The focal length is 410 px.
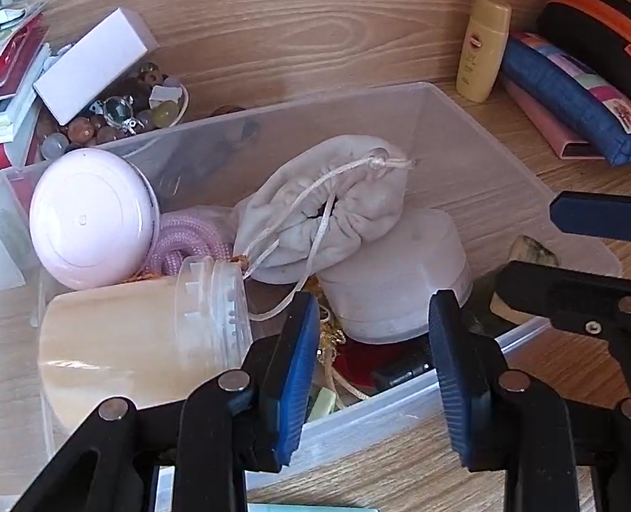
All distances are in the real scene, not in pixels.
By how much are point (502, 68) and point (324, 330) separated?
309mm

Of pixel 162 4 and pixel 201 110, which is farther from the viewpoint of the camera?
pixel 201 110

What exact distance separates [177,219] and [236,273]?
0.336ft

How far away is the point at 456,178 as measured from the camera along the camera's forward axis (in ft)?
0.740

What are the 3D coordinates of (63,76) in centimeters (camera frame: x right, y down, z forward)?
(-15.3, -9.6, 19.2)

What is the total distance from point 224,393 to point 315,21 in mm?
304

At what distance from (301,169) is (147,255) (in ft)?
0.264

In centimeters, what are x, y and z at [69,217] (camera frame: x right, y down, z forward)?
(-10.5, -1.3, 15.3)

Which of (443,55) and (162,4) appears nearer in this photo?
(162,4)

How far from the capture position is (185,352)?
4.15 inches

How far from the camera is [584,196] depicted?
13.8 cm

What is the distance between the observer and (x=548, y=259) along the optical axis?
161 millimetres

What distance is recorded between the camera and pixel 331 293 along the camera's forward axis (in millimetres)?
172

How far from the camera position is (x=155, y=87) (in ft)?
0.791

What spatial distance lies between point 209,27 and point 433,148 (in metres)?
0.190

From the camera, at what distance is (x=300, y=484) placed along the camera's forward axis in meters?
0.158

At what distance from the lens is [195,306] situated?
11.0 cm

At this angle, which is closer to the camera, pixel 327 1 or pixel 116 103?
pixel 116 103

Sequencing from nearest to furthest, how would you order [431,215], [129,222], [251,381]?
[251,381] < [129,222] < [431,215]

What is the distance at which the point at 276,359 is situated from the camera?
92 millimetres

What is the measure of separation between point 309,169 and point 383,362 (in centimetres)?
9.2

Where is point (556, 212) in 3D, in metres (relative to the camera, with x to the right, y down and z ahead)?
(0.100, -0.016, 0.150)

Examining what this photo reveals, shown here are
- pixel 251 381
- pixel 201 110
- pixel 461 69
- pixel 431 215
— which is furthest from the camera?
pixel 461 69
